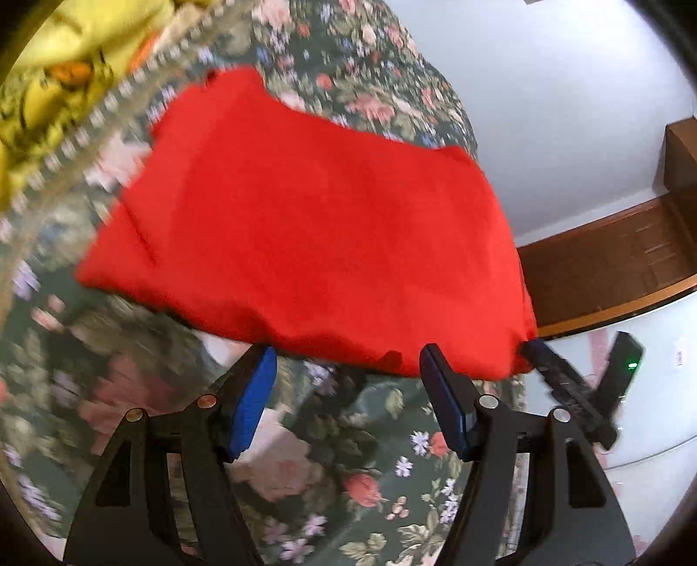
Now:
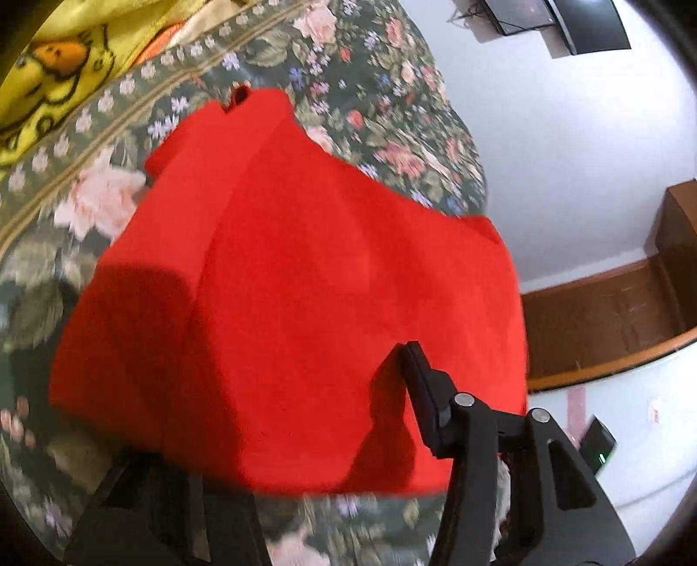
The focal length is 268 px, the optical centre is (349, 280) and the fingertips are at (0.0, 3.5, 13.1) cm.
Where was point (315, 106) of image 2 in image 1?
[284, 76]
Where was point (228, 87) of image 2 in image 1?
[206, 76]
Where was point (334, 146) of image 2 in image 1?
[307, 106]
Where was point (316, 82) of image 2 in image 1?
[281, 57]
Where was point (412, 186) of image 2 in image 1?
[384, 128]
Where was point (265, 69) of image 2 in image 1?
[236, 57]
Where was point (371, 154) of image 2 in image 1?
[342, 107]
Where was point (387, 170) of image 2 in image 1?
[357, 118]
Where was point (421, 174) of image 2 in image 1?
[391, 117]
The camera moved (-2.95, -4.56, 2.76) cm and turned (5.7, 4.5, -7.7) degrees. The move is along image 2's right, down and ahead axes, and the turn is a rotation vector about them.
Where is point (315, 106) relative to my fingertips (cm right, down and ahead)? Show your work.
Match in image 1: (284, 76)
Lens distortion: too large to triangulate
Estimated depth ≈ 23.1 cm
Right of the camera ≈ -3.5 cm
Down from the camera ≈ -17.9 cm
From the fingertips = (right, down, depth) − fingertips = (-3.5, -17.9, 23.1) − (0.0, 3.5, 13.1) = (-3.5, -21.4, 10.0) cm
Between the fingers? no
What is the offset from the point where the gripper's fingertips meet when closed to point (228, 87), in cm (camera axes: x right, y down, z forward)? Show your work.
Match in image 1: (206, 76)
Lens distortion: too large to triangulate
Estimated depth ≈ 16.1 cm
Right of the camera ≈ -10.0 cm
Down from the camera ≈ -15.9 cm
From the fingertips = (right, down, depth) − fingertips = (-10.0, -15.9, 16.1) − (0.0, 3.5, 13.1) = (-10.0, -19.4, 3.0) cm
Between the fingers? no
